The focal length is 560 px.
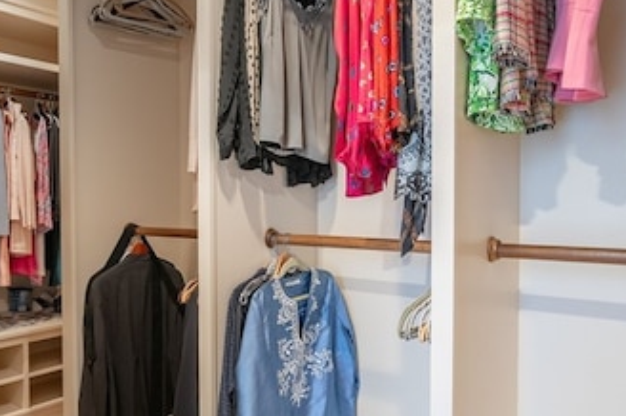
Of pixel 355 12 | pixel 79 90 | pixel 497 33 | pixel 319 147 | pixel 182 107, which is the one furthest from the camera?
pixel 182 107

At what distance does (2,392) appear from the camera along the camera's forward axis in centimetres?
283

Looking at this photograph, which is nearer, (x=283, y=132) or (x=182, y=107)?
(x=283, y=132)

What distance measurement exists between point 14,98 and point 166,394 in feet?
6.44

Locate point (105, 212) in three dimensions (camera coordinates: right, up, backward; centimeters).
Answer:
(-83, -2, -215)

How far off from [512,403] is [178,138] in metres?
1.68

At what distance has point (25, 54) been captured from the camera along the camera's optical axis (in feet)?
10.8

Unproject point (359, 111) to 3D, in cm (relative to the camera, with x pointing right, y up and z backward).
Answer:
(11, 23, -137)

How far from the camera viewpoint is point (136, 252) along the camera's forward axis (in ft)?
7.05

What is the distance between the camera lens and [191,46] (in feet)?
7.95

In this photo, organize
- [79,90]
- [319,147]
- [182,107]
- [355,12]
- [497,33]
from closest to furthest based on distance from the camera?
1. [497,33]
2. [355,12]
3. [319,147]
4. [79,90]
5. [182,107]

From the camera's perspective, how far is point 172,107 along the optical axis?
2.43 meters

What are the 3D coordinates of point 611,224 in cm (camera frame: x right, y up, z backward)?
(78, -4, -155)

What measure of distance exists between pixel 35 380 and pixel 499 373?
259 centimetres

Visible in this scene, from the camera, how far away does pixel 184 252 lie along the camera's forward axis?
2.52m

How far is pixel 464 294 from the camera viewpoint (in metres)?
1.21

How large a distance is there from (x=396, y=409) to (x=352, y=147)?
97 centimetres

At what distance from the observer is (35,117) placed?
9.39 ft

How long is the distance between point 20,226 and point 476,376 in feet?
7.64

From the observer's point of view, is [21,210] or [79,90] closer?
[79,90]

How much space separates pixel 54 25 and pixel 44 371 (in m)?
1.85

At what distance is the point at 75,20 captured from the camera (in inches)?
79.2

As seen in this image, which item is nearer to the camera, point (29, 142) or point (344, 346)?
point (344, 346)
